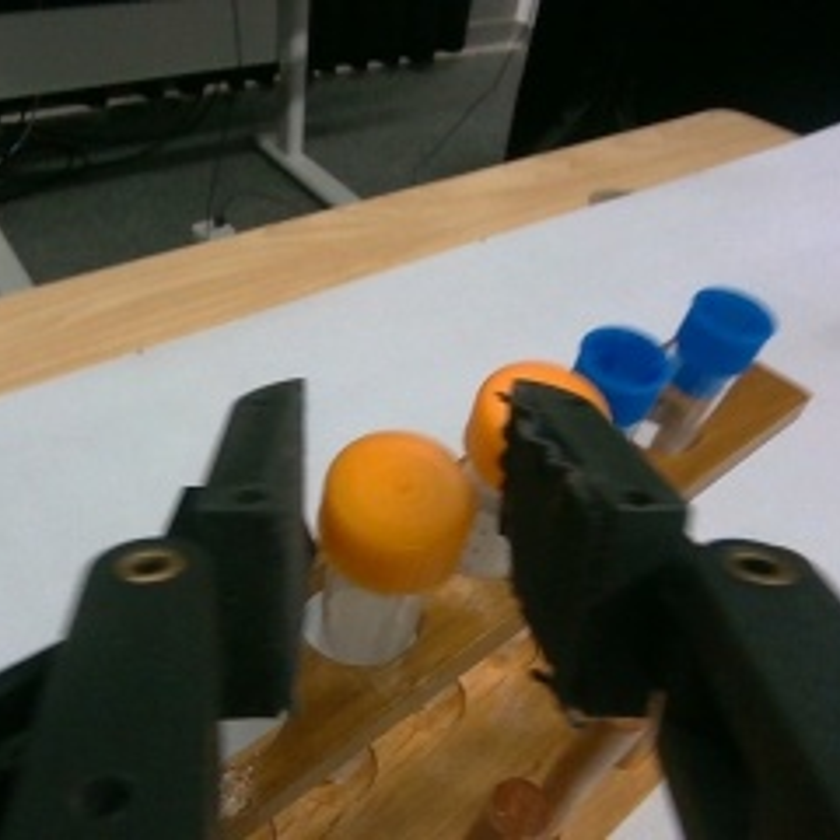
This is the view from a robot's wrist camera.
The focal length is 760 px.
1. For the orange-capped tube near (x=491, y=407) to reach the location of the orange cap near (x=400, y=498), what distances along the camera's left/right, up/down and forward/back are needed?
left by 14 millimetres, down by 11 millimetres and back by 13 millimetres
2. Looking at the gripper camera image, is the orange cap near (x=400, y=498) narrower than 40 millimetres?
yes
